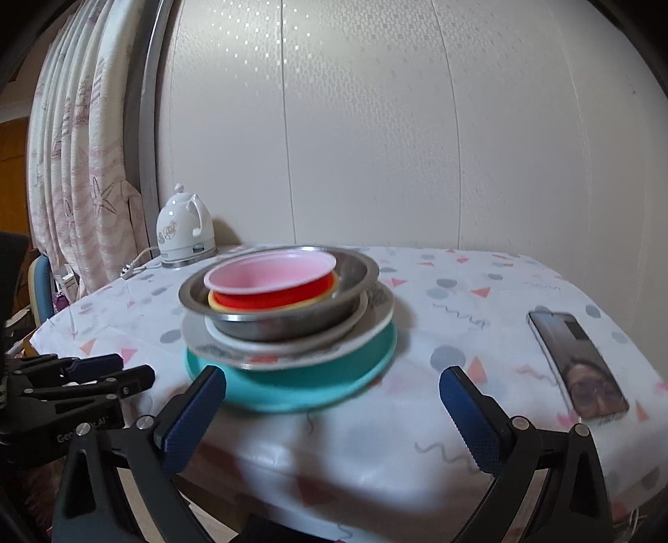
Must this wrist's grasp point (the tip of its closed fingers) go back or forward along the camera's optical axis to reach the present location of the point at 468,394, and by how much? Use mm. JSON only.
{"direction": "back", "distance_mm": 48}

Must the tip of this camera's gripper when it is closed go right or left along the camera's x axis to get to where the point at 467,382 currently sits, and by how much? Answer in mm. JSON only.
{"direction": "right", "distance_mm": 54}

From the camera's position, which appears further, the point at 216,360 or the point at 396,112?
the point at 396,112

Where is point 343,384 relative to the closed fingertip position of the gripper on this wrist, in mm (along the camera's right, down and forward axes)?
(7, 30, 48)

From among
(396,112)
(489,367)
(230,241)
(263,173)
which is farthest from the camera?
(230,241)

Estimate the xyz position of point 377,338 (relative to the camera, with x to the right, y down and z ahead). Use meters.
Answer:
(0.039, 0.041, 0.225)

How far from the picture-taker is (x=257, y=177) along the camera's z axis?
57.5 cm

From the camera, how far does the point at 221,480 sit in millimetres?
110

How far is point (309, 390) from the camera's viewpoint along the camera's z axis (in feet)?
0.577

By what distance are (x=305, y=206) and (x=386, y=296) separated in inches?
16.56

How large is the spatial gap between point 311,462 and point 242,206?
62.7 cm

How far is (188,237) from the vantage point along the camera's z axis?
0.509 metres

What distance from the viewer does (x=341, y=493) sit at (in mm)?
105

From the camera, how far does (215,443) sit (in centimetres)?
13.3

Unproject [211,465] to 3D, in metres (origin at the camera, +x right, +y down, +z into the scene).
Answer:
(-0.074, 0.106, 0.118)

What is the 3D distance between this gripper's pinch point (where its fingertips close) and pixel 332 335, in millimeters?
55

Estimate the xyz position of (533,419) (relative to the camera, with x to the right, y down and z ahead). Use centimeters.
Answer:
(13.7, 8.7, 11.9)

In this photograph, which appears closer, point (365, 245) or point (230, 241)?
point (365, 245)

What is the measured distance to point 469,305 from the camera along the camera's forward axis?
27.6 cm

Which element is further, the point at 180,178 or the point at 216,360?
the point at 180,178

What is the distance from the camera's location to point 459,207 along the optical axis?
498mm

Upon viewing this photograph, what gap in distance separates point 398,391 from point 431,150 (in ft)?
1.656

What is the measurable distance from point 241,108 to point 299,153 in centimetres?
21.8

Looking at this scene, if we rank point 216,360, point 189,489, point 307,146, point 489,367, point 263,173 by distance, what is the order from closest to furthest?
point 189,489 → point 216,360 → point 489,367 → point 307,146 → point 263,173

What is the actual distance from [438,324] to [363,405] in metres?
0.128

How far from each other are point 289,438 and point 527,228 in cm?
63.4

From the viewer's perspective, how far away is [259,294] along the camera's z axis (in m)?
0.167
